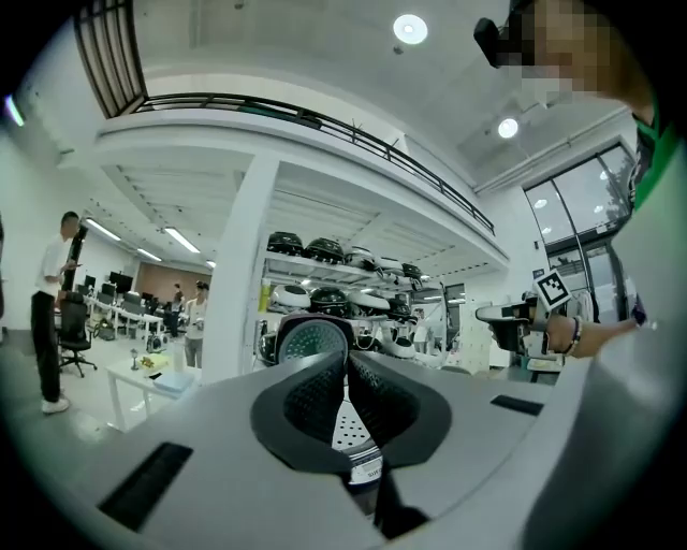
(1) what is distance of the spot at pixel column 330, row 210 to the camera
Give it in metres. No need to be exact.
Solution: 2.3 m
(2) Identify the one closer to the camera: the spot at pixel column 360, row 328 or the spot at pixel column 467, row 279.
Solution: The spot at pixel column 360, row 328
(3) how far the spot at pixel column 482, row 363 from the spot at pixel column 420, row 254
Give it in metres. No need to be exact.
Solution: 3.2 m
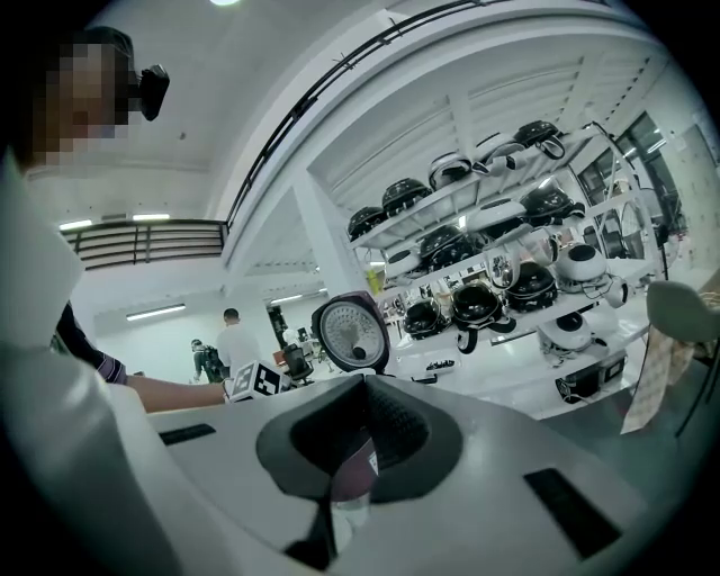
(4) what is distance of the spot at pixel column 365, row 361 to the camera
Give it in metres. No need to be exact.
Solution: 0.5 m
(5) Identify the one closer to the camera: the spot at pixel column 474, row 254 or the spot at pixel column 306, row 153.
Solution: The spot at pixel column 474, row 254
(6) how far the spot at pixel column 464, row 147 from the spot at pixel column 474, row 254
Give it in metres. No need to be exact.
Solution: 1.9 m
